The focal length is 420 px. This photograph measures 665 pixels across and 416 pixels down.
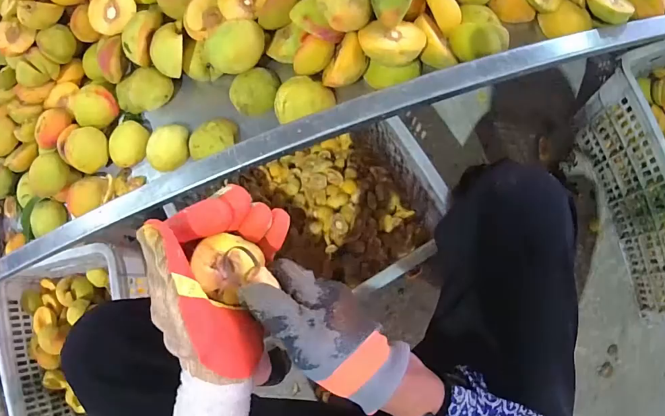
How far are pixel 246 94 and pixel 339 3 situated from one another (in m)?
0.150

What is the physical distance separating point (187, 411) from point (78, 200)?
1.017 ft

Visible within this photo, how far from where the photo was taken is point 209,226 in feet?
0.983

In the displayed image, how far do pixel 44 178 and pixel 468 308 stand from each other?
502mm

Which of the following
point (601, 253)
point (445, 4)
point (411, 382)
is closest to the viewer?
point (411, 382)

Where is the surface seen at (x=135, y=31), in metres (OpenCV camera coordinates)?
(-0.216, -0.207, 0.405)

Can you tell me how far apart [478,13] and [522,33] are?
3.00 inches

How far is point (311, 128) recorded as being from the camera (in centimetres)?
39.7

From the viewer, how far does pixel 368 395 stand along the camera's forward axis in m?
0.289

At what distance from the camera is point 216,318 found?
0.935 feet

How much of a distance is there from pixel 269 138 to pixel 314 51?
110 millimetres

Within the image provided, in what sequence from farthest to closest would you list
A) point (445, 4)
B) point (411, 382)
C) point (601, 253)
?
point (601, 253) > point (445, 4) > point (411, 382)

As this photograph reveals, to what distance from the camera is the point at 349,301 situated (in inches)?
12.32

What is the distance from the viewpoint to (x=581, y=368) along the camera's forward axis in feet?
2.337

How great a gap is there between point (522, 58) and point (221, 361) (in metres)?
0.412

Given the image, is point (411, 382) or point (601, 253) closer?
point (411, 382)

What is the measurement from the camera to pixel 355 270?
0.726 m

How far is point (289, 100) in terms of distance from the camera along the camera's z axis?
0.427 meters

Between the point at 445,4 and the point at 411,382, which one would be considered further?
the point at 445,4

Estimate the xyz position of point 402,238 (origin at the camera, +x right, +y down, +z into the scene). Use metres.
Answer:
(0.123, 0.052, 0.726)

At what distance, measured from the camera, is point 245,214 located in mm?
309

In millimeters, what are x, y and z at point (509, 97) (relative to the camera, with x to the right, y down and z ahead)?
(385, -240, 819)
